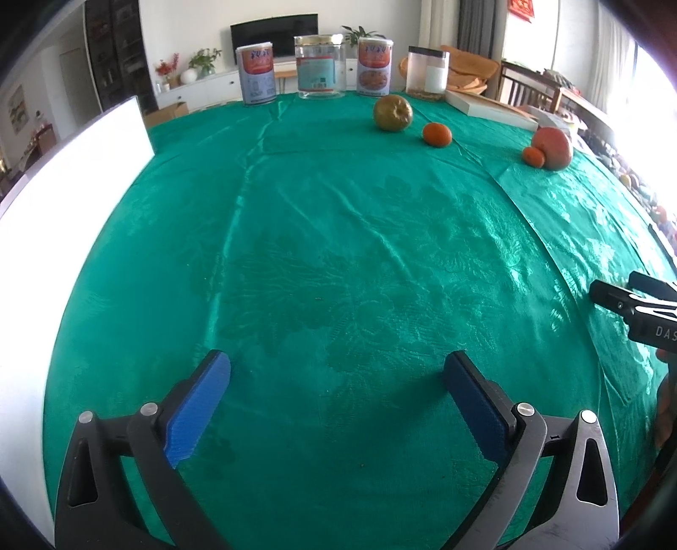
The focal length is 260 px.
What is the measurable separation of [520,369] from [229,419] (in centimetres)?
14.4

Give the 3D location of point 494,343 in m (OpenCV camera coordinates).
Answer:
(0.083, 0.033, 0.116)

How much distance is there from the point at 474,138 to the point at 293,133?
0.24 m

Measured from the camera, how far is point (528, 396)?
0.10 meters

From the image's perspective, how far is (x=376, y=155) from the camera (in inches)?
9.15

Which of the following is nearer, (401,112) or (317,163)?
(317,163)

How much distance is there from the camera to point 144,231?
0.17 meters

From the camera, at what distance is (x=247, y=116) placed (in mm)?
331

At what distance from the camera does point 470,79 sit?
1235 millimetres

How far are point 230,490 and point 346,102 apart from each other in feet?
1.58

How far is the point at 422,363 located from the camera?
4.43 inches

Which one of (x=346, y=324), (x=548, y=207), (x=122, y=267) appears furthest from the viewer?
(x=548, y=207)

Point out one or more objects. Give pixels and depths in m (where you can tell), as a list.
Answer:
- white board (64, 182)
- mandarin (437, 134): 0.241 m
- flat white box (491, 111): 0.356 m
- clear canister (427, 73)
- glass jar (320, 67)
- greenish-brown pear (392, 113): 0.250 m

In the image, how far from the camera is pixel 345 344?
119 millimetres

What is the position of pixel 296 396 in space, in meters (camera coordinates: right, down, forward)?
(-0.017, 0.050, 0.104)

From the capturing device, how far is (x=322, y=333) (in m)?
0.12

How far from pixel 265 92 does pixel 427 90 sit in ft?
1.01

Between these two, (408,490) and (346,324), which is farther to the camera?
(346,324)
